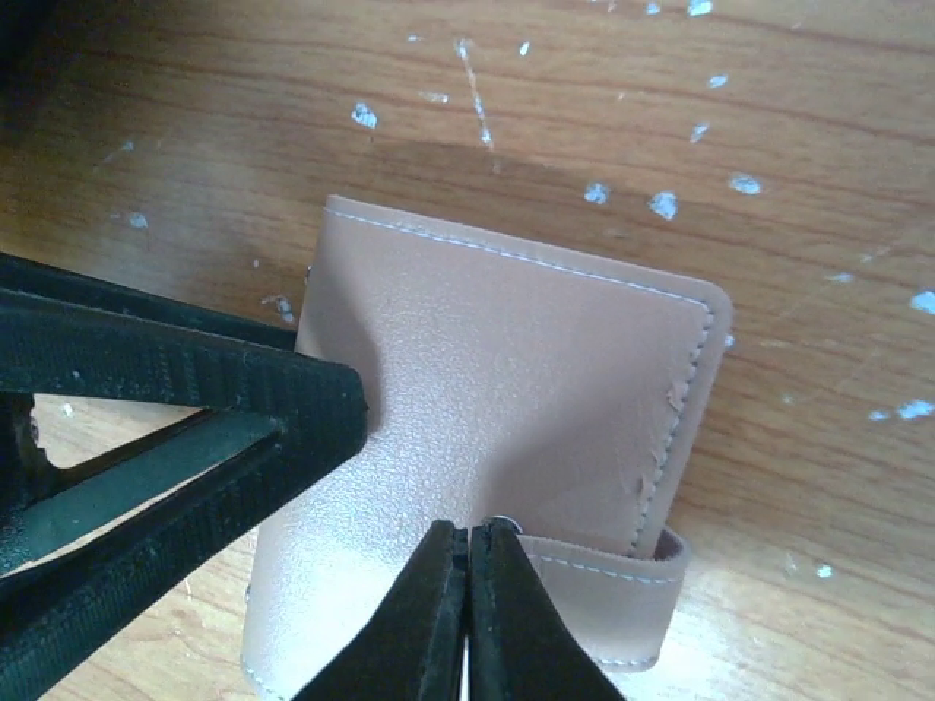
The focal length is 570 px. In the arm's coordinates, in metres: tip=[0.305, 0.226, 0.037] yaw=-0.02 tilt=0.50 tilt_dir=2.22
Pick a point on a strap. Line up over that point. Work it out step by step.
Strap: at (615, 599)
Spot straight below the gripper: (516, 491)
Gap right in the image ≈ 0.022 m
Gap up in the image ≈ -0.010 m
Image right, in the arm's axes = (cos(yaw), sin(yaw)) = (cos(-0.02), sin(-0.02)) = (1.000, -0.020)
Image up, in the arm's axes = (-sin(yaw), cos(yaw)) = (0.020, 1.000)
Move = gap right · image right + gap up · image up = 0.022 · (1.000, -0.020) + (-0.010) · (0.020, 1.000) = (0.022, -0.010) m
New position = tip + move = (0.305, 0.226) + (0.022, -0.010) = (0.327, 0.216) m
Length of the move = √(0.022² + (-0.010)²) = 0.024 m
Lined up before the move (within 0.02 m)? 0.024 ≥ 0.02, so no
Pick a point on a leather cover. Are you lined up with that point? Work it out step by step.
Leather cover: at (536, 376)
Spot straight below the gripper: (516, 491)
Gap right in the image ≈ 0.009 m
Gap up in the image ≈ 0.027 m
Image right, in the arm's axes = (cos(yaw), sin(yaw)) = (cos(-0.02), sin(-0.02)) = (1.000, -0.020)
Image up, in the arm's axes = (-sin(yaw), cos(yaw)) = (0.020, 1.000)
Move = gap right · image right + gap up · image up = 0.009 · (1.000, -0.020) + 0.027 · (0.020, 1.000) = (0.010, 0.027) m
New position = tip + move = (0.305, 0.226) + (0.010, 0.027) = (0.315, 0.253) m
Length of the move = √(0.010² + 0.027²) = 0.029 m
Lined up (within 0.02 m)? 0.029 ≥ 0.02, so no
